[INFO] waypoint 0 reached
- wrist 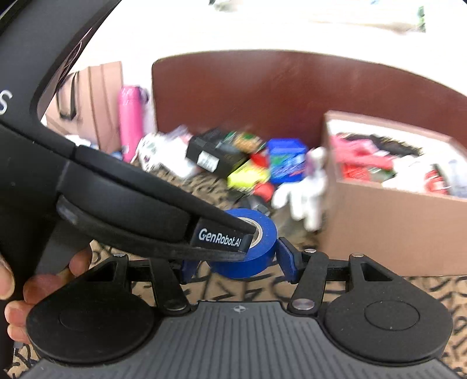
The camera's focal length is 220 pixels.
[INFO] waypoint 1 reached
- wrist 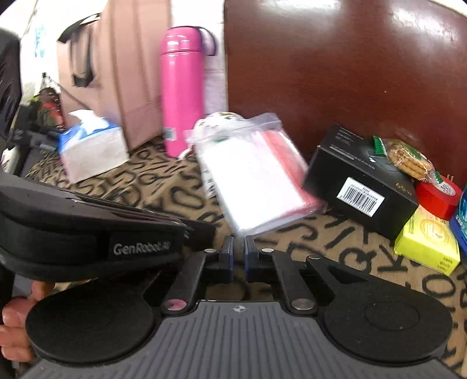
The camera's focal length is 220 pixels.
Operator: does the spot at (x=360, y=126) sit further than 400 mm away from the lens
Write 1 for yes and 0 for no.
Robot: 0
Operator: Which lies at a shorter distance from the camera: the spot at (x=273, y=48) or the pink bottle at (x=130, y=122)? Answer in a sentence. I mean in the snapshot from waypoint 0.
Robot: That's the spot at (x=273, y=48).
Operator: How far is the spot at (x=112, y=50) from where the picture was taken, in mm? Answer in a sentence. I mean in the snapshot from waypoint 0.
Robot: That's 438 mm.
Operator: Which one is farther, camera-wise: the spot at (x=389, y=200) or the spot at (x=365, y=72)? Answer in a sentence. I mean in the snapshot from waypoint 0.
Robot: The spot at (x=365, y=72) is more distant.
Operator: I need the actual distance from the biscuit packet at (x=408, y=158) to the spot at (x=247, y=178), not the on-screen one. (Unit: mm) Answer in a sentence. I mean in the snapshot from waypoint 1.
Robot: I get 156 mm.
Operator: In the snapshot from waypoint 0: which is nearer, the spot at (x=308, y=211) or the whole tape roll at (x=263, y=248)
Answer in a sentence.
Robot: That would be the whole tape roll at (x=263, y=248).
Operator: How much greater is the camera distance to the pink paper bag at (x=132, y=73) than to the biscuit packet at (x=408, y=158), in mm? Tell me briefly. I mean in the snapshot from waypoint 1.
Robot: Around 101 mm deeper.
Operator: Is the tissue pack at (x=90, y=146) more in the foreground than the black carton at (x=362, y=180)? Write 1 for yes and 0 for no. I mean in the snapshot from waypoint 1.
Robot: 0
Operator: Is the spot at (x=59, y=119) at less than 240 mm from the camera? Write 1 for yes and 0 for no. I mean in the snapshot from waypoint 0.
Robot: 0
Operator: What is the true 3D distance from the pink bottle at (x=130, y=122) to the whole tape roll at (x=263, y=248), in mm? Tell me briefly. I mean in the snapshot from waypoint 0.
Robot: Straight line: 489 mm.
